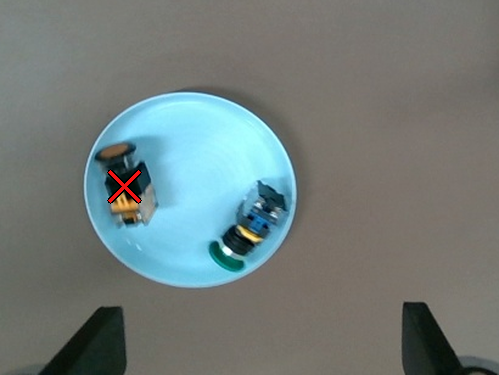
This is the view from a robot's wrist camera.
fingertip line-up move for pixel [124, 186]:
133 mm left, then 0 mm up
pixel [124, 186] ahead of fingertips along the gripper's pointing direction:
229 mm
